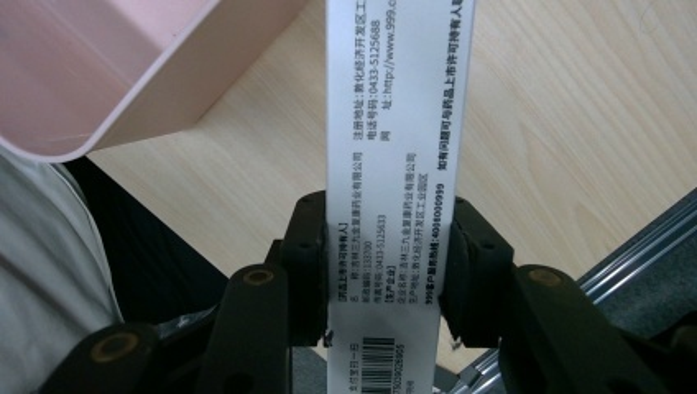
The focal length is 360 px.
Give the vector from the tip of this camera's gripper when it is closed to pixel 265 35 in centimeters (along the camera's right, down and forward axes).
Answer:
(-6.1, -11.2, 11.3)

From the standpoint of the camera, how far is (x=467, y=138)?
28.0cm

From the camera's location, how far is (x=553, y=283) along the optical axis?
0.223 ft

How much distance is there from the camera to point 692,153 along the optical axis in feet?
0.948

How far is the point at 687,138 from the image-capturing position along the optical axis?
28.6 cm

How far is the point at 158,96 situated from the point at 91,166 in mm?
265

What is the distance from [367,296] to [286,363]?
1.75 inches

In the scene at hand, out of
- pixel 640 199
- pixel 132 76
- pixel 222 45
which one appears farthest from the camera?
pixel 640 199

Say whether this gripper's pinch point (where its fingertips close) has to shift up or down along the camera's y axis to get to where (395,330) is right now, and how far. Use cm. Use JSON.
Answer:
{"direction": "down", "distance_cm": 2.8}

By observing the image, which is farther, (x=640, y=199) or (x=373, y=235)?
(x=640, y=199)

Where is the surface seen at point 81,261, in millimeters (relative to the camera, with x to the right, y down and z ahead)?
(-253, 61, 337)

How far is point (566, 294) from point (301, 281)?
2.00 inches

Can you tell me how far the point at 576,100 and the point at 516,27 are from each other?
7.5 centimetres

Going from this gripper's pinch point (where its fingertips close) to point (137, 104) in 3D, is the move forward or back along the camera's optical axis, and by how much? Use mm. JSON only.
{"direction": "forward", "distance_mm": 36}

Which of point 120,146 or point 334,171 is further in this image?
point 120,146

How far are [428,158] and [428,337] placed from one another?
4.9 cm

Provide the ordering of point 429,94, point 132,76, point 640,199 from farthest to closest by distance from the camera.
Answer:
point 640,199 → point 132,76 → point 429,94

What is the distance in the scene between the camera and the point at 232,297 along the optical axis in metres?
0.064

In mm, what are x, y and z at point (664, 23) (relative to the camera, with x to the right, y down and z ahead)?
(234, -129, 262)

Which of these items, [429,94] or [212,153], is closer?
[429,94]

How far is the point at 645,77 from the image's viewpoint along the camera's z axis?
0.892 ft

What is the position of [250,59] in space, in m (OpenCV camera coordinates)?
(-0.066, -0.095, 0.245)

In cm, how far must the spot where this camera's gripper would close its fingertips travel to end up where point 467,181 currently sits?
19.9

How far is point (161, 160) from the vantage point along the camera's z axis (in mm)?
275

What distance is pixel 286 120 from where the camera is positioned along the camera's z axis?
0.890 ft

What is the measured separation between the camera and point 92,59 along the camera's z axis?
255mm
